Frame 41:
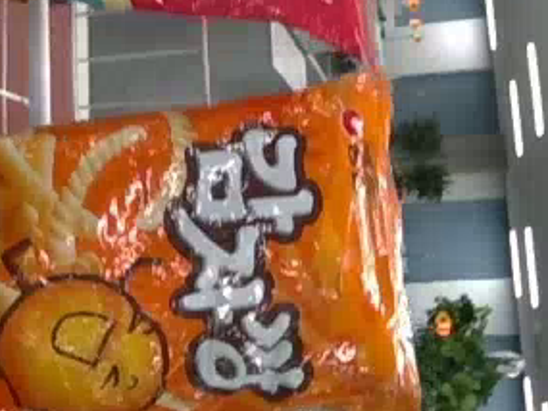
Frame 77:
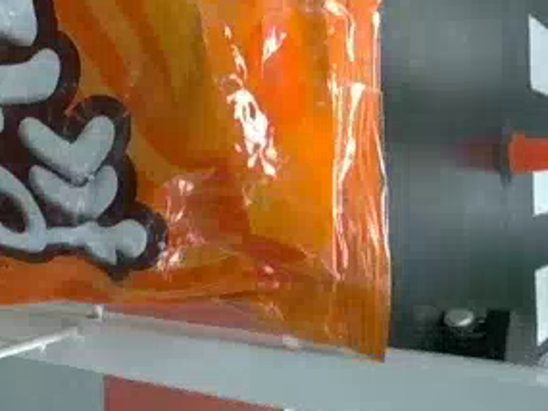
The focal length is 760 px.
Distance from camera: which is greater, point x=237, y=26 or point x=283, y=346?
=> Point x=283, y=346
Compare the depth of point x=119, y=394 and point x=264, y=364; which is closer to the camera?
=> Point x=264, y=364
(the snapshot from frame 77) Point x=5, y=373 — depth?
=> 144.4 centimetres
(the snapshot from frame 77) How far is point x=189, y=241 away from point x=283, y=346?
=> 4.3 centimetres
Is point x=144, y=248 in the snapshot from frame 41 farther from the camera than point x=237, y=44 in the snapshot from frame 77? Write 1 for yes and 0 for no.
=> 1
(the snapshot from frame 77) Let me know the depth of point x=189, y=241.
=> 18.3 centimetres
